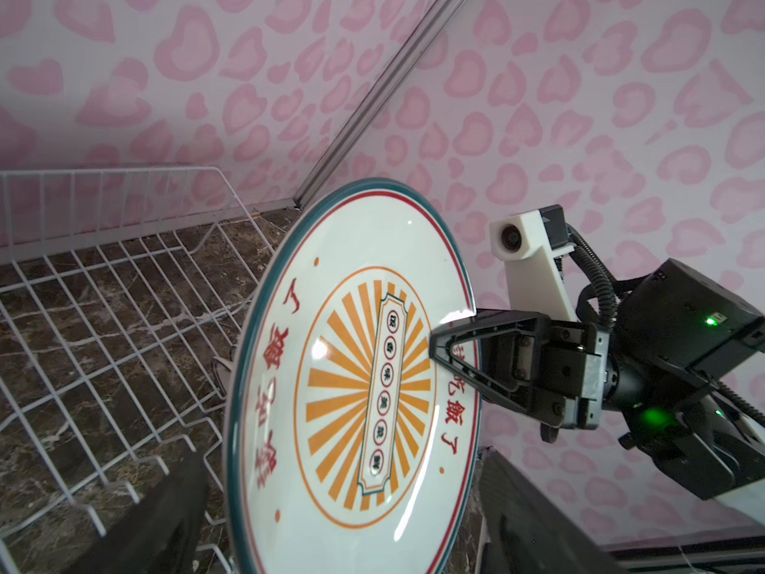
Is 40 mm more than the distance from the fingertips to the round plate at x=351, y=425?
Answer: No
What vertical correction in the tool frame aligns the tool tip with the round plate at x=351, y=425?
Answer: Down by 44 mm
